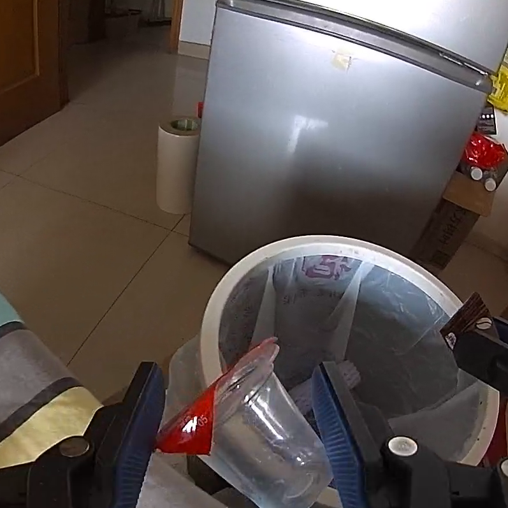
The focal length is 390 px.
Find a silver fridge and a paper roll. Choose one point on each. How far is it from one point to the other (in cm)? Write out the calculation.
Silver fridge: pixel (347, 79), depth ≈ 56.2 cm
Paper roll: pixel (176, 165), depth ≈ 97.6 cm
Difference in the image plane ≈ 33.9 cm
Depth difference = 97.6 - 56.2 = 41.4 cm
Straight-line distance = sqrt(difference in the image plane^2 + depth difference^2) = sqrt(33.9^2 + 41.4^2) = 53.5 cm
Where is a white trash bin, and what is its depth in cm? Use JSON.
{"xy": [379, 252], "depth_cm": 35.3}
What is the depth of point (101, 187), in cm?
113.7
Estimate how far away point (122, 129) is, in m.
1.42
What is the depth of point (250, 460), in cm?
10.5
